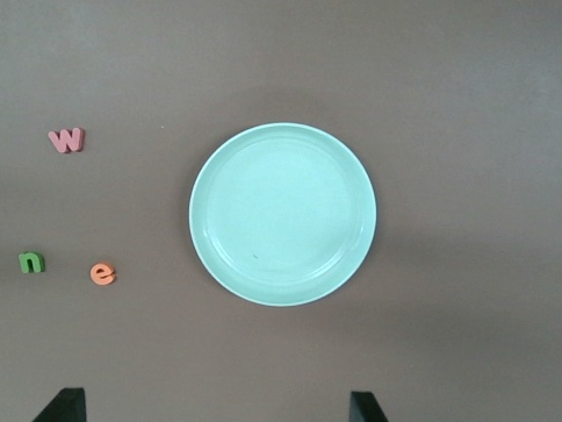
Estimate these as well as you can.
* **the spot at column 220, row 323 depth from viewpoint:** 52.7 cm.
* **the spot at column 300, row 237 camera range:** 50.4 cm.
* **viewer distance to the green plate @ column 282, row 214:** 49.8 cm.
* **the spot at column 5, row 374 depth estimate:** 53.2 cm.
